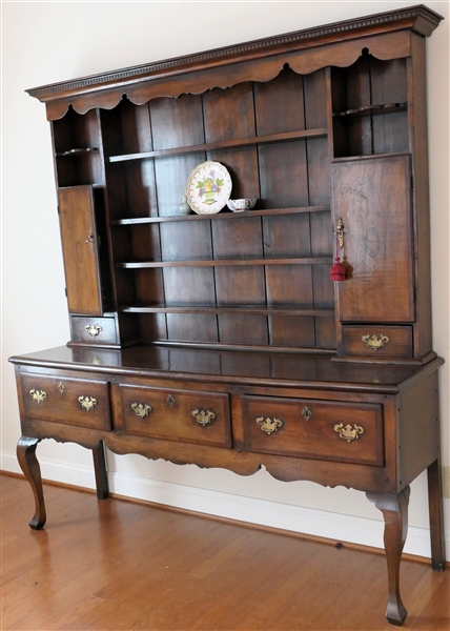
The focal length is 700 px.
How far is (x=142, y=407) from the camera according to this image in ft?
9.06

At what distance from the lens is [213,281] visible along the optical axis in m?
3.08

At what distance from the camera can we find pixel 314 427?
2359 millimetres

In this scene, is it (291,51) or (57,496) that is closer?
(291,51)

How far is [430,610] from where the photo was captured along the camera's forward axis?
240 centimetres

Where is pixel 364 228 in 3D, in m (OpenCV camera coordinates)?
(0.49, -0.31, 2.48)

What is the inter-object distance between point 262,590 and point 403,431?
0.85m

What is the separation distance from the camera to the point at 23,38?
3.57 m

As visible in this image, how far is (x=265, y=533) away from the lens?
3057mm

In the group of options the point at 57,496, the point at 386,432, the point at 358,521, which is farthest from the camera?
the point at 57,496

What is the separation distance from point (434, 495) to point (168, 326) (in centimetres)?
136

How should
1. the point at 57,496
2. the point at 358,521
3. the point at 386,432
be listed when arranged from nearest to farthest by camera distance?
the point at 386,432 < the point at 358,521 < the point at 57,496

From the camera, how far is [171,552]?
2.94m

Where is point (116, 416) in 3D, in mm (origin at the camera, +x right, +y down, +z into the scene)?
(-446, 416, 2863)

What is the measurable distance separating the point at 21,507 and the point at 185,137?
2.02 meters

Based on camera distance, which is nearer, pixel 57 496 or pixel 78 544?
pixel 78 544

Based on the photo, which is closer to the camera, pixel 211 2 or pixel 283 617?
pixel 283 617

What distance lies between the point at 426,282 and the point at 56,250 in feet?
6.43

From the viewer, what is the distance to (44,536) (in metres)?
3.18

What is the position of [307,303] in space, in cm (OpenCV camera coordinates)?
(34, -5, 285)

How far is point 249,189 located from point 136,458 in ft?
4.87

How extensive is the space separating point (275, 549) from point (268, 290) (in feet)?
3.54

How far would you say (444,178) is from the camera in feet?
8.27
